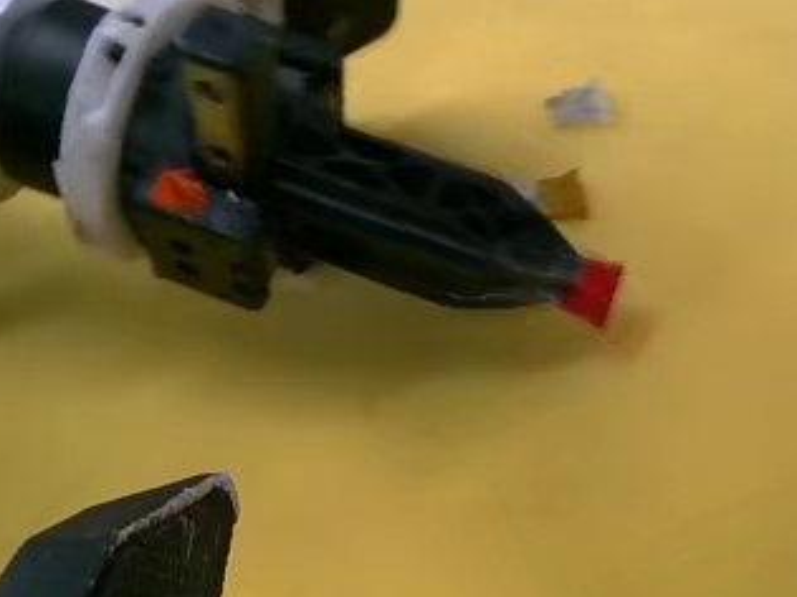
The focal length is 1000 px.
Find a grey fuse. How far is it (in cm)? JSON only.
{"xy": [578, 107], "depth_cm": 31.0}
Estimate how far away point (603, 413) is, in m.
0.23
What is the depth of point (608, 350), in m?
0.24
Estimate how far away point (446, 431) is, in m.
0.23
